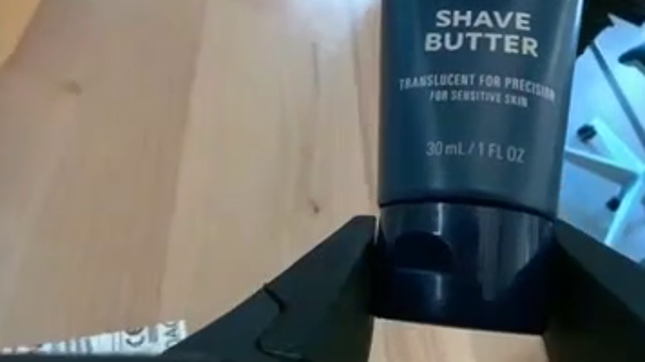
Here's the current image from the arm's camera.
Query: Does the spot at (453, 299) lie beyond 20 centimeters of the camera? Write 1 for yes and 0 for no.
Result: 0
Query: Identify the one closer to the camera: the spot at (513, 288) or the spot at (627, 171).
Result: spot at (513, 288)
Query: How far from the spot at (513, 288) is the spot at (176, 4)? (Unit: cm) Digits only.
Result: 29.6
